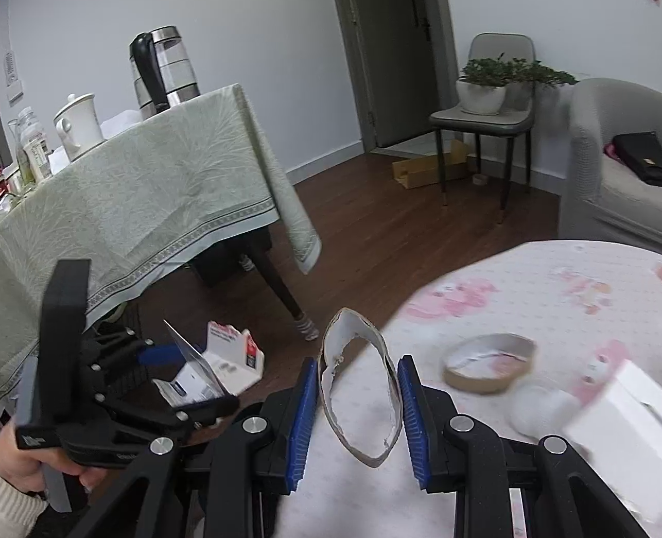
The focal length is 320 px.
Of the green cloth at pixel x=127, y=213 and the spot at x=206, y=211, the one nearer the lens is the green cloth at pixel x=127, y=213.
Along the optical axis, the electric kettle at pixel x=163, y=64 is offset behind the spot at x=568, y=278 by twenty-eight centimetres.
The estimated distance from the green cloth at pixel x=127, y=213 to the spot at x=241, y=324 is sixty-six centimetres.
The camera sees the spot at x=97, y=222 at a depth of forty-four centimetres.
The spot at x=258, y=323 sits one hundred five centimetres from the camera.
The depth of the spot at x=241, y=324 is one hundred six centimetres.
